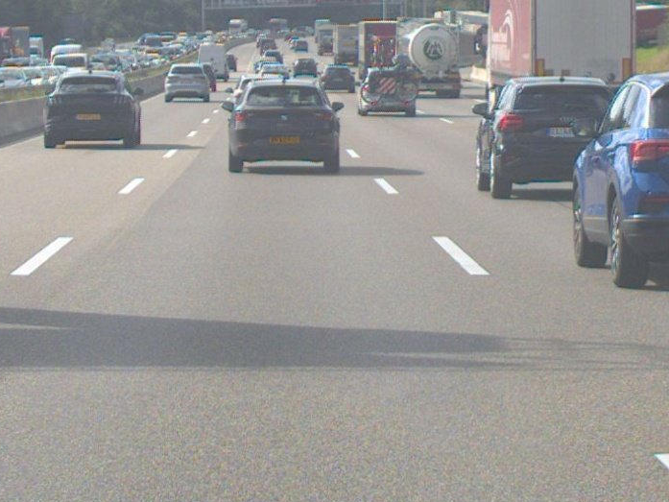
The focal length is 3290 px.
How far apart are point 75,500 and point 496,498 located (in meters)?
1.55

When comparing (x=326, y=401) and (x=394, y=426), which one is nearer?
(x=394, y=426)

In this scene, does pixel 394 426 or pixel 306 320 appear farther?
pixel 306 320

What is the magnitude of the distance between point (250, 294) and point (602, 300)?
2526mm

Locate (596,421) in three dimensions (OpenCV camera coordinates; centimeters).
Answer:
(116, 75, 1460)

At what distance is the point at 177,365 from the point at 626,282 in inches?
294

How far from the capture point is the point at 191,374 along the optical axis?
16.8 metres

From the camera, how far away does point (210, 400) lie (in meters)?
15.6

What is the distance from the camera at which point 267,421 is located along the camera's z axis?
14559 millimetres

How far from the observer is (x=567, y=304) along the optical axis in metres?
21.8

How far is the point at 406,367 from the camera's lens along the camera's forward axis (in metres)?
17.2

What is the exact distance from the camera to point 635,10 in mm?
78507

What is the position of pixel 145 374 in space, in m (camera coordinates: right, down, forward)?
(-0.97, 0.63, 16.89)

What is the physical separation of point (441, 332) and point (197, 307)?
2.55 meters

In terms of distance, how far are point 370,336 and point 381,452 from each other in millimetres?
5783

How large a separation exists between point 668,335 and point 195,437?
5777 millimetres

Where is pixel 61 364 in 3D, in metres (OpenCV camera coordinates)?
(-1.43, 0.59, 17.33)

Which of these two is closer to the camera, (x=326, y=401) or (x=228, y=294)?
(x=326, y=401)

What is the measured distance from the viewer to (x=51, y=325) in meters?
19.8

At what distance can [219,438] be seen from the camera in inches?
548

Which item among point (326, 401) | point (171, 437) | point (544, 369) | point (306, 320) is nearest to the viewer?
point (171, 437)

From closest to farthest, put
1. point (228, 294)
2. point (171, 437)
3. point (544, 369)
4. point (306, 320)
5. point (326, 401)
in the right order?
point (171, 437)
point (326, 401)
point (544, 369)
point (306, 320)
point (228, 294)

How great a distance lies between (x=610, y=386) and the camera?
16.3m
